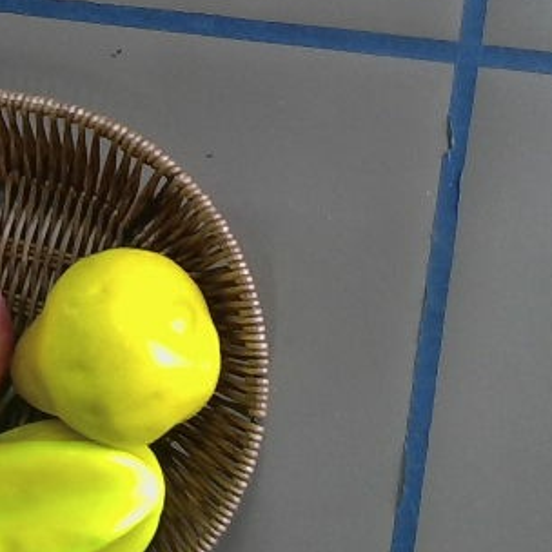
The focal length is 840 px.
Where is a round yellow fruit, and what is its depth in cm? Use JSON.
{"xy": [115, 358], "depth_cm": 30.4}
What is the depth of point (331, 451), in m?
0.37
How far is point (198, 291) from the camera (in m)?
0.34
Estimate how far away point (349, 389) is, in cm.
37.5
